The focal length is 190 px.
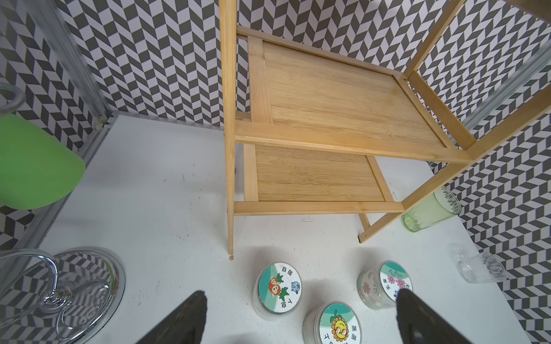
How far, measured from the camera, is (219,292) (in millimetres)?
375

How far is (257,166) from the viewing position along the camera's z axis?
35.5 cm

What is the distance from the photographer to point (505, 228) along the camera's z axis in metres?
0.62

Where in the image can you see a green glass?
[429, 211]

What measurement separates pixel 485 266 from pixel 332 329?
0.50m

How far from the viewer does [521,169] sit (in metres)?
0.60

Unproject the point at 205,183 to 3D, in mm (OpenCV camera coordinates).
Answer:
(-221, -1, 491)

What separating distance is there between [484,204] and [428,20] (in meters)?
0.60

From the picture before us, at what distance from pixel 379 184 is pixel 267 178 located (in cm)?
24.3

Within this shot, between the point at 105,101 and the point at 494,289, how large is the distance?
1213 mm

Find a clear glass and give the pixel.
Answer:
(479, 271)

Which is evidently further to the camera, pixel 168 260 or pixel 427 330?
pixel 168 260

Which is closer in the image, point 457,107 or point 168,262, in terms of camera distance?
point 168,262

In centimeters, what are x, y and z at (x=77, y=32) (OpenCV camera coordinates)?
(-45.5, -30.0, 40.9)

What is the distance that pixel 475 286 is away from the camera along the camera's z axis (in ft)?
1.82

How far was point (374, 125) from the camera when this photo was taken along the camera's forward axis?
269 mm

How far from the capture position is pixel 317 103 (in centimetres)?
26.2

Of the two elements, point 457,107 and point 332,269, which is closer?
point 332,269

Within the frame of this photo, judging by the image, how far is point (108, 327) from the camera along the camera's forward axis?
0.31 meters
